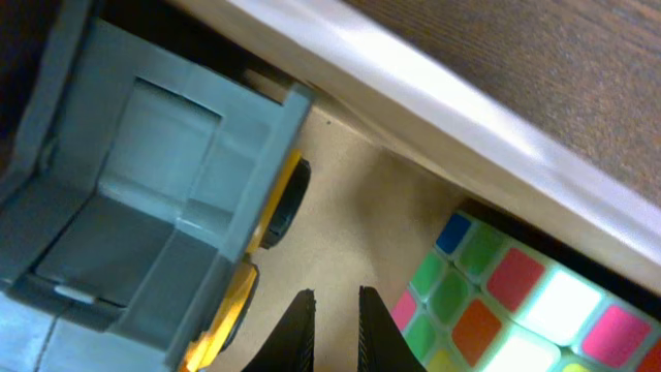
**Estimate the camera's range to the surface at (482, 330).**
11.2 centimeters

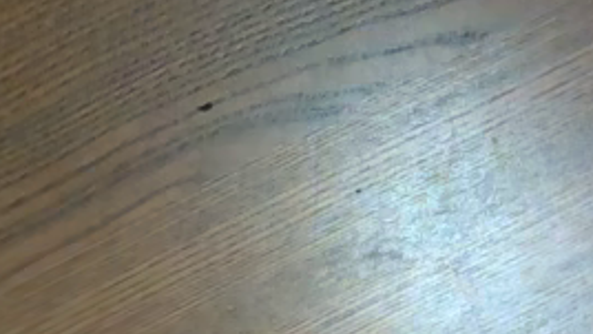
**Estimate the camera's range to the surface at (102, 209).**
20.9 centimeters

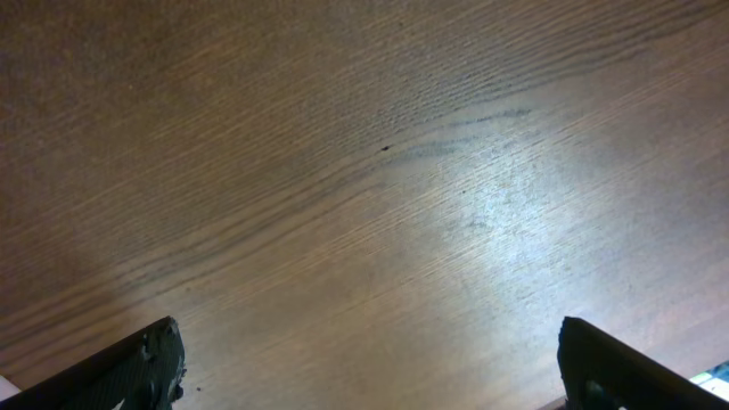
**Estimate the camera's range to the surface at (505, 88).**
21.0 centimeters

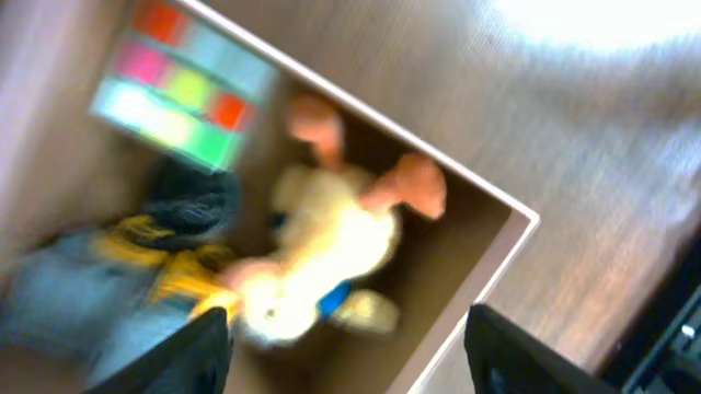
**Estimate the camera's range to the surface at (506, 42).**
22.1 centimeters

